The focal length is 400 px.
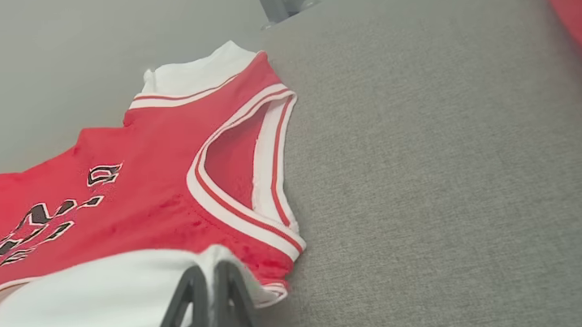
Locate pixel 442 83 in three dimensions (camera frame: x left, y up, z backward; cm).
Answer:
(-9.3, 4.8, -29.0)

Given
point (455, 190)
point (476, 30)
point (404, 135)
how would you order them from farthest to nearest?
point (476, 30) → point (404, 135) → point (455, 190)

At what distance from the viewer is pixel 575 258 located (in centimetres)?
19.4

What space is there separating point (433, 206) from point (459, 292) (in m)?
0.05

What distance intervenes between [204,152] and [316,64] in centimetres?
12.6

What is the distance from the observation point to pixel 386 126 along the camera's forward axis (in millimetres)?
279

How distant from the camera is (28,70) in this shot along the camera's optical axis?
2.425 feet

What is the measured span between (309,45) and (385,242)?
0.744 ft

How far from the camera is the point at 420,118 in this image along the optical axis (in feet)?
0.90

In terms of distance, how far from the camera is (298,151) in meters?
0.29

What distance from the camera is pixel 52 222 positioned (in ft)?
1.09

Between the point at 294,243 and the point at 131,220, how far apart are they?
0.424 feet

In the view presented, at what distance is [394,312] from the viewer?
20.0cm

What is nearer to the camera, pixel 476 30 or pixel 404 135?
pixel 404 135

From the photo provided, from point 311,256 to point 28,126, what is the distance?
835 mm

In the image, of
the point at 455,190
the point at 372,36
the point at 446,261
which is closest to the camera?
the point at 446,261

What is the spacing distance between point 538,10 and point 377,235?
0.19 m

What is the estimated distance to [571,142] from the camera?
9.14 inches

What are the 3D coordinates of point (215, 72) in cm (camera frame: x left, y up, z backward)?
(7.7, 9.1, -42.0)

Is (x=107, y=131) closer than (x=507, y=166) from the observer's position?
No

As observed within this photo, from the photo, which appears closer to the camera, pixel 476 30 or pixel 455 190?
pixel 455 190

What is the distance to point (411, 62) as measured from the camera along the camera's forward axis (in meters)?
0.32

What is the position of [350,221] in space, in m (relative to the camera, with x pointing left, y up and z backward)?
(-0.033, -0.034, -0.239)
